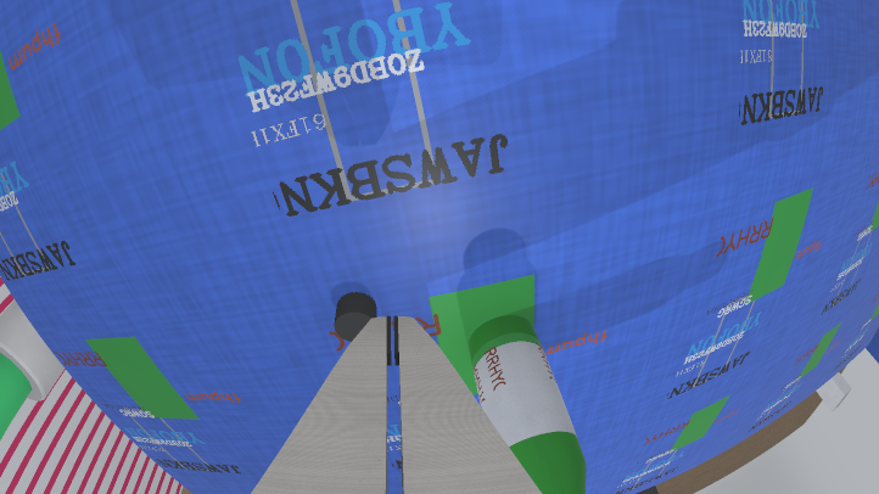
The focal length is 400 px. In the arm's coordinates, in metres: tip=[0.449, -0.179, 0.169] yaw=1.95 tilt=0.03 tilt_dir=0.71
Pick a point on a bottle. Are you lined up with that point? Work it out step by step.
Bottle: pixel (527, 407)
Spot straight below the gripper: (388, 216)
Gap right in the picture ≈ 0.063 m
Gap up in the picture ≈ -0.067 m
Picture right, in the arm's axes = (cos(yaw), sin(yaw)) = (cos(1.95), sin(1.95)) = (-0.370, 0.929)
Picture up, in the arm's axes = (-sin(yaw), cos(yaw)) = (-0.929, -0.370)
Move = gap right × picture right + gap up × picture up = 0.063 × (-0.370, 0.929) + (-0.067) × (-0.929, -0.370) = (0.039, 0.083) m
Goal = tip + move = (0.449, -0.179) + (0.039, 0.083) = (0.488, -0.096) m
Distance to move = √(0.039² + 0.083²) = 0.092 m
Lined up (within 0.02 m)? 0.092 ≥ 0.02, so no
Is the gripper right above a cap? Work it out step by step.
Cap: pixel (353, 314)
Spot straight below the gripper: (388, 216)
Gap right in the picture ≈ -0.019 m
Gap up in the picture ≈ -0.046 m
Picture right, in the arm's axes = (cos(yaw), sin(yaw)) = (cos(1.95), sin(1.95)) = (-0.370, 0.929)
Picture up, in the arm's axes = (-sin(yaw), cos(yaw)) = (-0.929, -0.370)
Move = gap right × picture right + gap up × picture up = -0.019 × (-0.370, 0.929) + (-0.046) × (-0.929, -0.370) = (0.050, -0.001) m
Goal = tip + move = (0.449, -0.179) + (0.050, -0.001) = (0.499, -0.180) m
Distance to move = √(0.050² + (-0.001)²) = 0.050 m
Lined up (within 0.02 m)? 0.050 ≥ 0.02, so no
